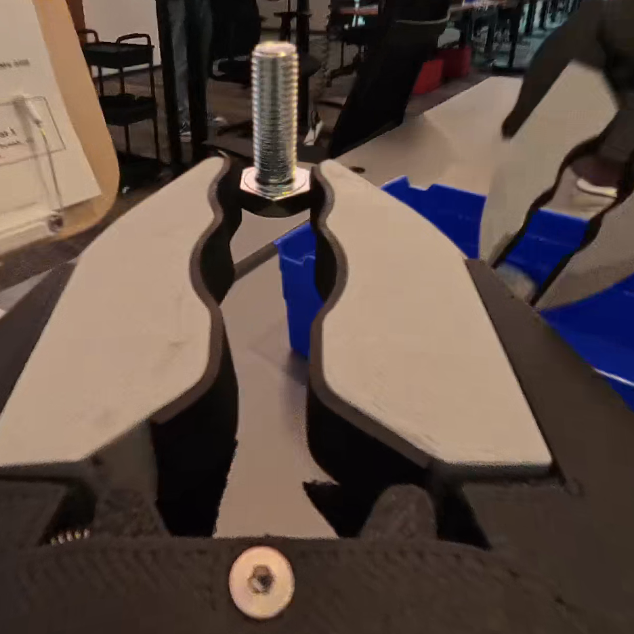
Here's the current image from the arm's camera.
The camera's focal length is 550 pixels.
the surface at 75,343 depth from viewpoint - 3.1 inches.
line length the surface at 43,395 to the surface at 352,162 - 39.1 inches.
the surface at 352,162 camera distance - 39.8 inches.
